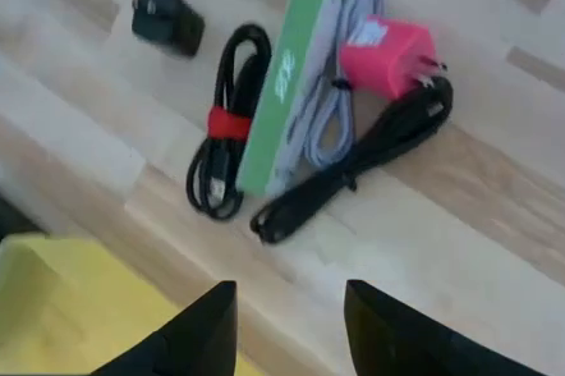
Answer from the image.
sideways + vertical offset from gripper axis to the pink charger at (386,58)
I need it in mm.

right 58 and up 65

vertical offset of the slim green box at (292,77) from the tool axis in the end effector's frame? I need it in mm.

up 56

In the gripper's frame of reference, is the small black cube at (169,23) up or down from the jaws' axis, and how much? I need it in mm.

up 88

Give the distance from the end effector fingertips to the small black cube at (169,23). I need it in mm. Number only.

221

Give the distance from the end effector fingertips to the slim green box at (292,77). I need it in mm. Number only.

125

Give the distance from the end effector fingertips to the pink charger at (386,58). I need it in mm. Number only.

165

